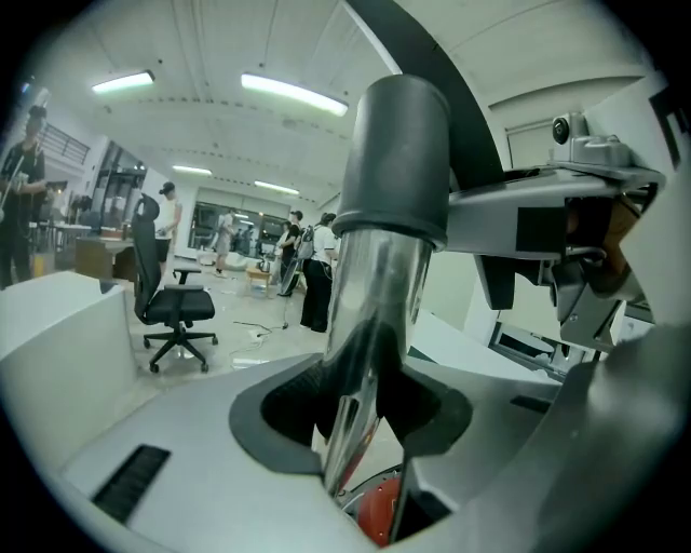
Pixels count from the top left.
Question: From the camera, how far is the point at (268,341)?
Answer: Around 1.486 m

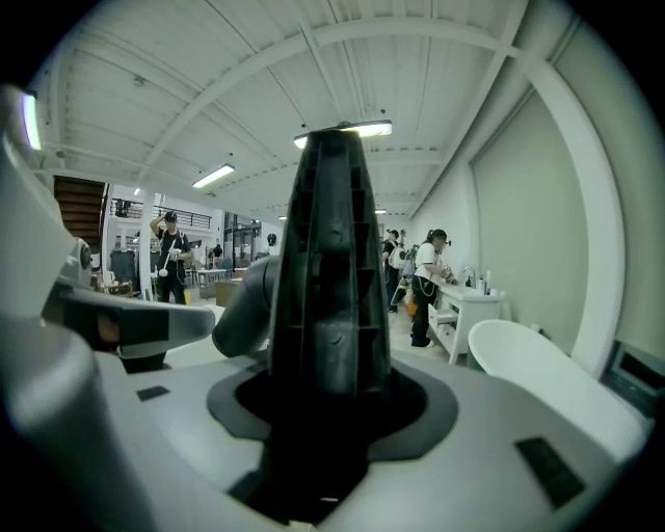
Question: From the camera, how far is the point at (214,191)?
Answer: Around 3.314 m

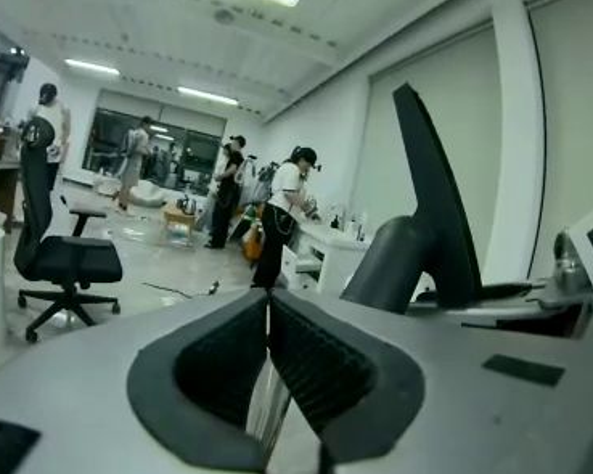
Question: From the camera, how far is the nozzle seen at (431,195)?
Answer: Around 0.159 m

